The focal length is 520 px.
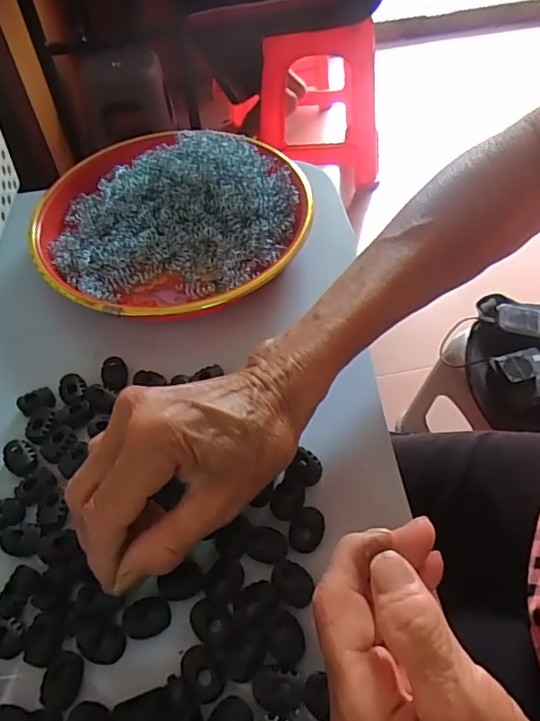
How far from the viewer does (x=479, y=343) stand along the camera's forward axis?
0.823 meters

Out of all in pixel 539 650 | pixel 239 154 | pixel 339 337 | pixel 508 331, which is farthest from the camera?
pixel 508 331

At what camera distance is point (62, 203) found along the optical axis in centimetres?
43.8

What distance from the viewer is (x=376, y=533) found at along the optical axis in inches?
8.74

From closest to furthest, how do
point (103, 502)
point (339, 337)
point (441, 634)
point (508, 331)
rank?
point (441, 634) → point (103, 502) → point (339, 337) → point (508, 331)

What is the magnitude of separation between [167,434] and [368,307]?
0.416ft

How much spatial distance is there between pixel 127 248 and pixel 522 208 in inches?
10.84

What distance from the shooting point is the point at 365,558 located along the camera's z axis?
0.710 ft

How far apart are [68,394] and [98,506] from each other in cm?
12.5

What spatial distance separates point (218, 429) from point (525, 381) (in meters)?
0.661

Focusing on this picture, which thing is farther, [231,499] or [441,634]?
[231,499]

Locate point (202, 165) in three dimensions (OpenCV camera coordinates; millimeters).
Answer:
(-55, -158, 410)

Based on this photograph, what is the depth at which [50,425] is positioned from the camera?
0.316m

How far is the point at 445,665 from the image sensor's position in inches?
6.94

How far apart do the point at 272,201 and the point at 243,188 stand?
0.083 ft

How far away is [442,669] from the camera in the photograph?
17.6cm

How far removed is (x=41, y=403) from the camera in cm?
32.5

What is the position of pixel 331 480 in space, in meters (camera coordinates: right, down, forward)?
(0.035, 0.069, 0.304)

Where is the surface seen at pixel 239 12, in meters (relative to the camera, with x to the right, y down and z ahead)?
(-0.079, -0.881, 1.267)

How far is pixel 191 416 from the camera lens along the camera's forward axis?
22.8 cm

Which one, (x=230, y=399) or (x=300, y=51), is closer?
(x=230, y=399)

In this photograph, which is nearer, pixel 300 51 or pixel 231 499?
pixel 231 499

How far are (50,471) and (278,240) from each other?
230mm
